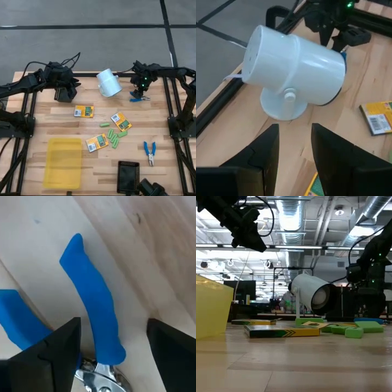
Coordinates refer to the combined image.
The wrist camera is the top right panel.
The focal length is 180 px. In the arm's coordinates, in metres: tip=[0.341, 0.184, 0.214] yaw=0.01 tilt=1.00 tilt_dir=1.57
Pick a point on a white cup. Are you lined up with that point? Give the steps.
White cup: at (293, 68)
Going straight down, the gripper lands at: (285, 194)
Error right in the image ~ 0.009 m
Error up in the image ~ 0.142 m
Image right, in the arm's axes = (cos(yaw), sin(yaw)) = (cos(0.01), sin(0.01)) = (1.000, 0.010)
Image up, in the arm's axes = (-sin(yaw), cos(yaw)) = (-0.010, 1.000)
Move = error right * image right + error up * image up = 0.009 * (1.000, 0.010) + 0.142 * (-0.010, 1.000) = (0.008, 0.142) m
New position = tip + move = (0.341, 0.184) + (0.008, 0.142) = (0.349, 0.326) m
Length of the move = sqrt(0.008**2 + 0.142**2) = 0.142 m
Lined up (within 0.02 m)? 0.142 >= 0.02, so no
